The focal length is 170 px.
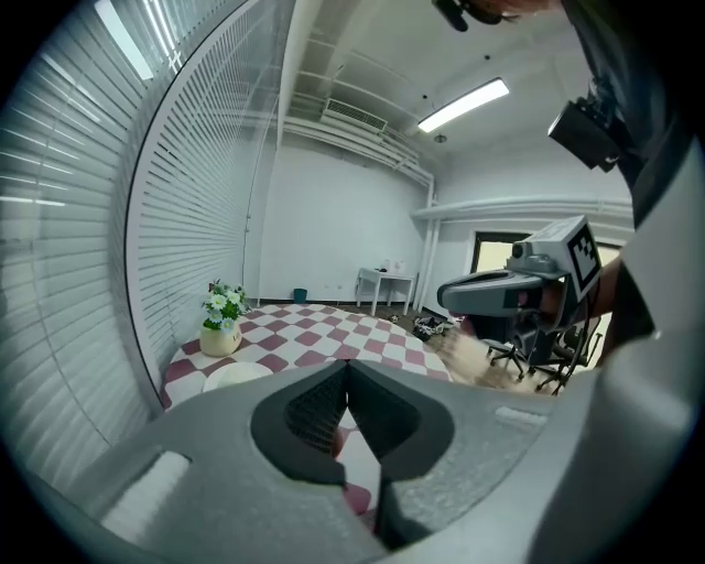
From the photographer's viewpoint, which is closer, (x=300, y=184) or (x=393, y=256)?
(x=300, y=184)

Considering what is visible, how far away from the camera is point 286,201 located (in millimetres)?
2260

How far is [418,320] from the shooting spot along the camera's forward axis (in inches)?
101.12

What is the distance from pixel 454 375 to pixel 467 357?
565 millimetres

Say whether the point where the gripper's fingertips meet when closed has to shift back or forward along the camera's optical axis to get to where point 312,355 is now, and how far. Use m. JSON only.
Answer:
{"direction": "forward", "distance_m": 0.324}

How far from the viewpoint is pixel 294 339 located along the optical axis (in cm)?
49.6

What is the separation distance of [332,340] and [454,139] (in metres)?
3.770

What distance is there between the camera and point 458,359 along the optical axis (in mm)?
1775

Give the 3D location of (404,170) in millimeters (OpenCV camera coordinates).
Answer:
(1012, -2093, 2714)

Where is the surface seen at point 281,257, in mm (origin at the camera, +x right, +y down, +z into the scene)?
(-1046, -357, 2375)

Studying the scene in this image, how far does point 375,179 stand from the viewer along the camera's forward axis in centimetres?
282.2

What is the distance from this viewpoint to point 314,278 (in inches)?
105.60

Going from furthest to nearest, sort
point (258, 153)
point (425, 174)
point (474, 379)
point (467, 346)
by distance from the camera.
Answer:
point (425, 174) > point (467, 346) > point (474, 379) > point (258, 153)

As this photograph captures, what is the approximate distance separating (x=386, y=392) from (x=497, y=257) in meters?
3.348

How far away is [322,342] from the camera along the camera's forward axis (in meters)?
0.509

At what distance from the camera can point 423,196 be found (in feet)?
10.996

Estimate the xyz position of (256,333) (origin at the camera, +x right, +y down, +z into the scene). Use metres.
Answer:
(-0.310, 0.171, 0.487)

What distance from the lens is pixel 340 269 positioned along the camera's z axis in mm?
2863

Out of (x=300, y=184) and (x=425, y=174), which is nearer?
(x=300, y=184)

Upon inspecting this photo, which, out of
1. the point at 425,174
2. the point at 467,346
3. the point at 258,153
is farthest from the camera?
the point at 425,174

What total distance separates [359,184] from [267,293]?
7.939 feet

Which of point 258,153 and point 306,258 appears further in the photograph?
point 306,258

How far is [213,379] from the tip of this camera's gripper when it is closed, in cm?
37.9

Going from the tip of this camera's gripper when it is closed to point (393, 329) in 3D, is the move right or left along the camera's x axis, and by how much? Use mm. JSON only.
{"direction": "right", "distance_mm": 170}

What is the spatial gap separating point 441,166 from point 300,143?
2825 mm

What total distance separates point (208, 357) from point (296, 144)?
119.57 inches

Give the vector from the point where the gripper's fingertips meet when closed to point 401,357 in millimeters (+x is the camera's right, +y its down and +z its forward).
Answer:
(147, 183, 364)
